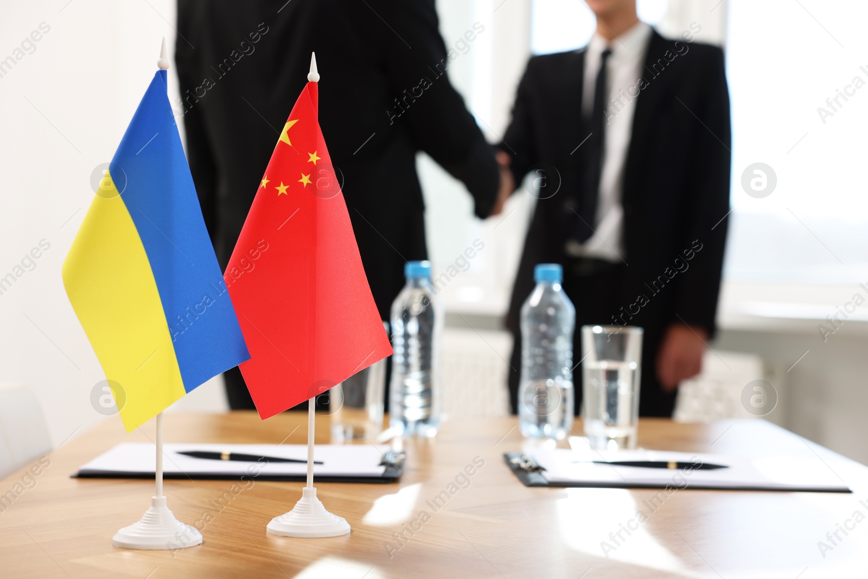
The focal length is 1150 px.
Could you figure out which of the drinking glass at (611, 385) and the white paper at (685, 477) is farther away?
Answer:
drinking glass
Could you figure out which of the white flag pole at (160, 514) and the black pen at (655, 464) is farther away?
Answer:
black pen
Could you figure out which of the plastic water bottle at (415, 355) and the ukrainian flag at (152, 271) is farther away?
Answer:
plastic water bottle
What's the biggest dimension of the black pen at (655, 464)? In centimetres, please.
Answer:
13.8
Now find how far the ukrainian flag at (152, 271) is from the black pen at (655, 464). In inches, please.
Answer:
19.6
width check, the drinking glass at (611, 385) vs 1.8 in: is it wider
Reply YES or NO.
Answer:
YES
